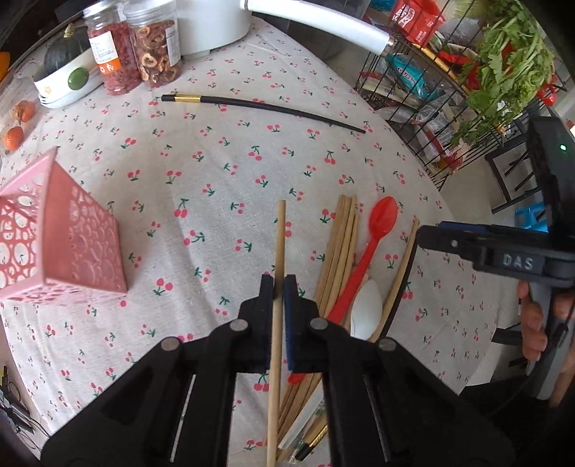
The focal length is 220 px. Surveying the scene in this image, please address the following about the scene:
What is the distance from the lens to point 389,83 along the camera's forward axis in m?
0.340

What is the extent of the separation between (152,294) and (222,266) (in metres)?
0.062

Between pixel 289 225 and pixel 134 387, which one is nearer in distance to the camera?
pixel 134 387

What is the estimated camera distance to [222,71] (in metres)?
0.238

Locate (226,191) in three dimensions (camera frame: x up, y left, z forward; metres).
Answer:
(0.029, 0.044, 0.185)

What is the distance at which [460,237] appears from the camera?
0.379 ft

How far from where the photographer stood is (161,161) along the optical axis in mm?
183

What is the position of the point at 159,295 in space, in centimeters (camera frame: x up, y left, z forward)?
(-5.3, 9.0, 14.7)

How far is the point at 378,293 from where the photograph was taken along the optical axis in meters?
0.168

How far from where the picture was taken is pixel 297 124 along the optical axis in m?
0.225

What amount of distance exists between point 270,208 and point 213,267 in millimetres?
67

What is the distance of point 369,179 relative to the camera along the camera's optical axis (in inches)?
8.46

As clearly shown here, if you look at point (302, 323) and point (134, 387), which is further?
point (302, 323)

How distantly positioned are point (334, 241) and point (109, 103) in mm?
322

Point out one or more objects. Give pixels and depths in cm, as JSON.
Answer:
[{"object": "cherry-print cloth", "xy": [222, 151], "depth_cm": 19.8}]

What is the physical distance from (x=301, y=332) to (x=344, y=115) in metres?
0.257

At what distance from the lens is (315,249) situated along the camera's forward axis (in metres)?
0.180

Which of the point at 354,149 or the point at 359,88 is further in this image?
the point at 359,88
